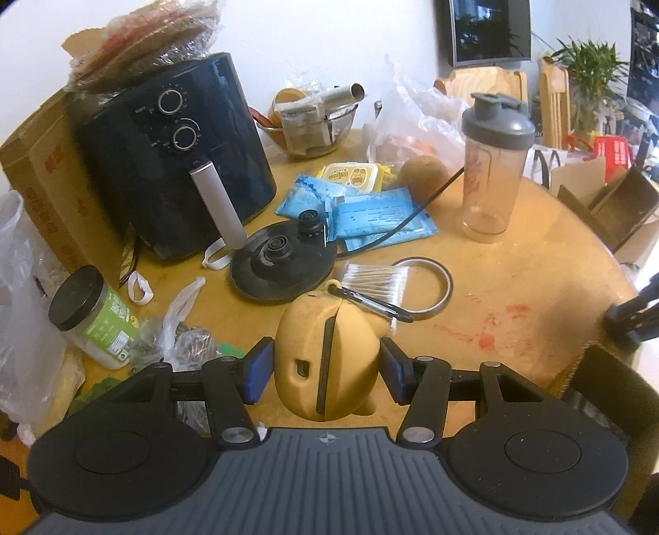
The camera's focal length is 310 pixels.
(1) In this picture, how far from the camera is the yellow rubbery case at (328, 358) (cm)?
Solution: 12.1 cm.
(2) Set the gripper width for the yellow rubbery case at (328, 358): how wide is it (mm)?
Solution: 44 mm.
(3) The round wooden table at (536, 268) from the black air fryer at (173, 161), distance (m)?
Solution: 0.467 m.
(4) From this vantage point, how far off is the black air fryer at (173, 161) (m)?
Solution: 0.330 m.
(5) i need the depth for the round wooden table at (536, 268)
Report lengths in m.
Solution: 0.321 m.
